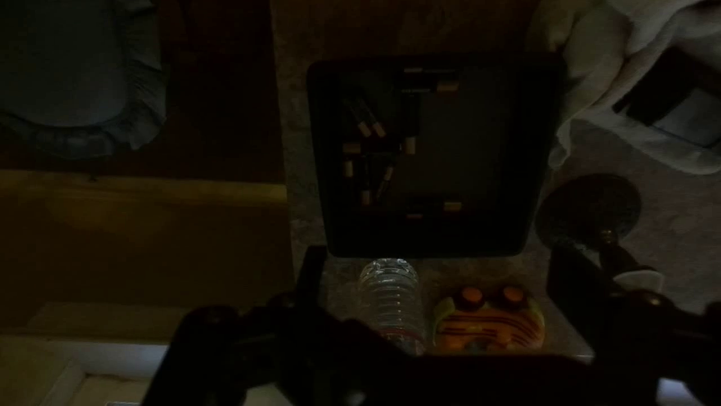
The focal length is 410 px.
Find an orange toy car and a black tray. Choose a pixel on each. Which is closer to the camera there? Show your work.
Orange toy car: at (490, 326), depth ≈ 42.3 cm
Black tray: at (430, 242), depth ≈ 36.6 cm
Depths: 36.6 < 42.3
Answer: black tray
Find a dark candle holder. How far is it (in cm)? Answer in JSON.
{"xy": [591, 209], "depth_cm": 37.6}
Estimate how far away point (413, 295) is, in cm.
40.1
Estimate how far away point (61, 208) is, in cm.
95.2
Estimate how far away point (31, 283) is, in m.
0.759
